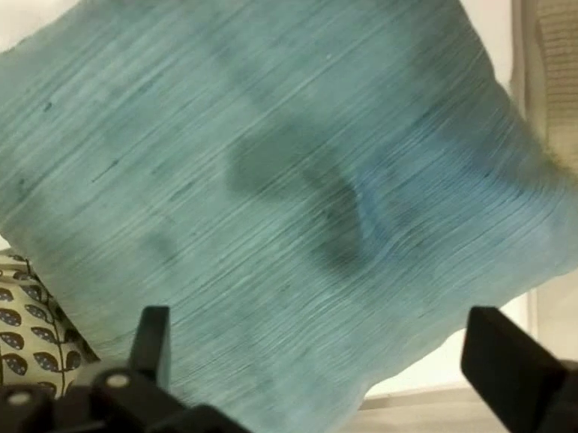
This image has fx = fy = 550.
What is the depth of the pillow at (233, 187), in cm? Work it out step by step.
Real size ≈ 33.3 cm
Edge pixels: (61, 303), (471, 27)
Size in pixels = √((471 − 61)² + (303 − 27)²) = 494 px
Distance = focal length × real size / size in pixels = 550 × 33.3 / 494 = 37.1 cm
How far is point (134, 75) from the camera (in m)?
0.338
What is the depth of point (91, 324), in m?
0.388
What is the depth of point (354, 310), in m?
0.415
